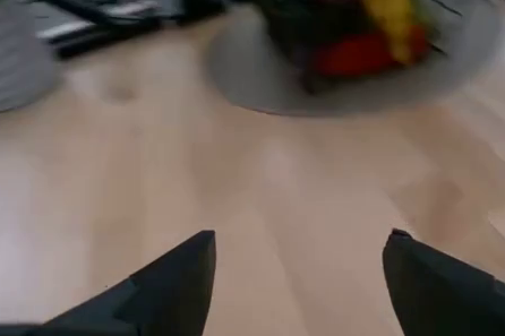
tool-frame planar fingertip move to the basket @ (349, 25):
7.0 cm to the right; 7.6 cm up
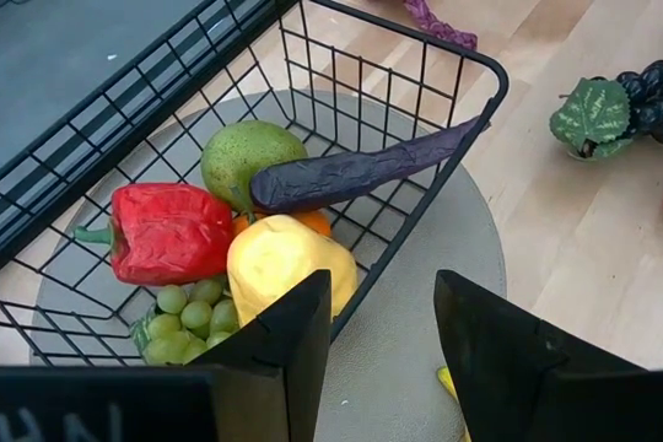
tool-frame planar fingertip move to the green pear-like fruit @ (248, 155):
8.0 cm to the left; 0.4 cm up
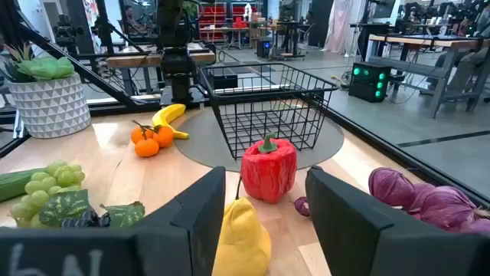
tool-frame planar fingertip move to the lemon @ (241, 238):
1.4 cm to the left; 10.1 cm down
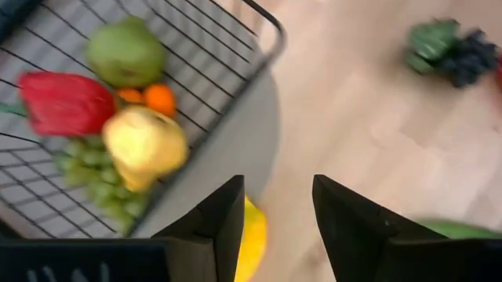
tool-frame planar fingertip move to the basket @ (235, 59):
3.5 cm to the left; 4.6 cm up
